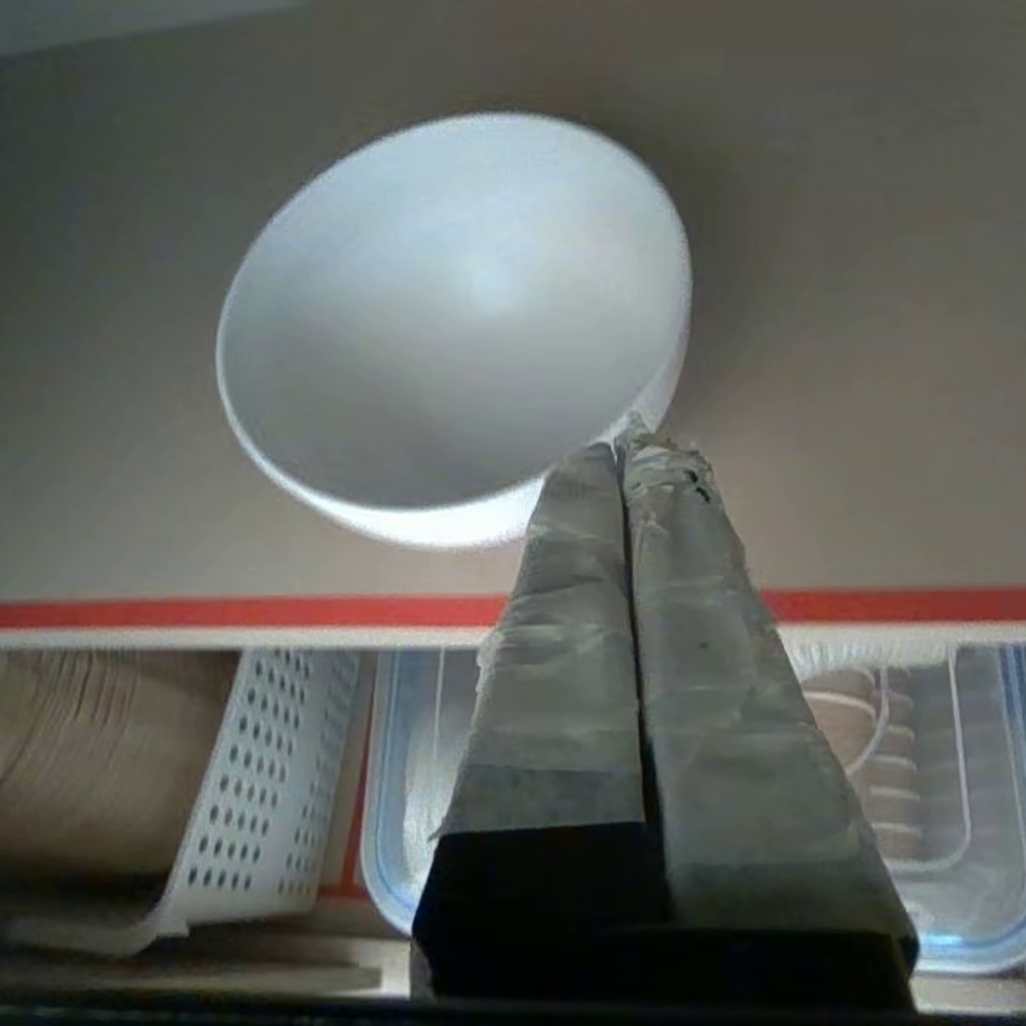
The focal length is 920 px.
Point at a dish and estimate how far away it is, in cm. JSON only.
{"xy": [448, 312], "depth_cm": 27.6}
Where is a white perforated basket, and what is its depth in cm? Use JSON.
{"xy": [257, 770], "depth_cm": 54.5}
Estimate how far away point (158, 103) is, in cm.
37.1
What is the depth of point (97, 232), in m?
0.35
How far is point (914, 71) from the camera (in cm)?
30.6
